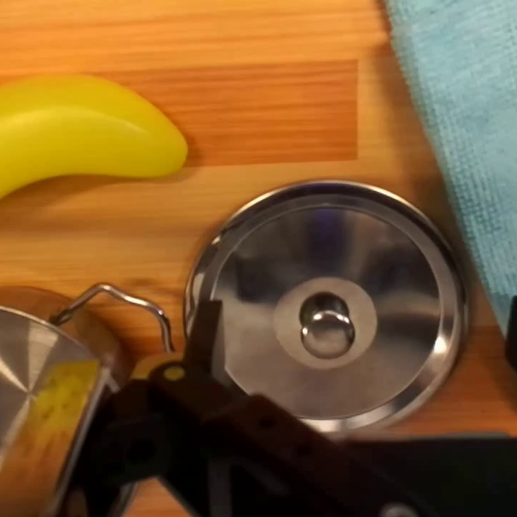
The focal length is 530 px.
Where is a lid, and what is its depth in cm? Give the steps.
Pixel: (326, 266)
Edges: (214, 238), (454, 362)
Size in the image = √((454 − 214)² + (362 − 238)²) = 270 px
Real size ≈ 9.4 cm
Distance = focal length × real size / size in the image = 530 × 9.4 / 270 = 18.5 cm
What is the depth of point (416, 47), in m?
0.149
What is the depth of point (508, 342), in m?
0.163
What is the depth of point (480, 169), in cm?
15.5
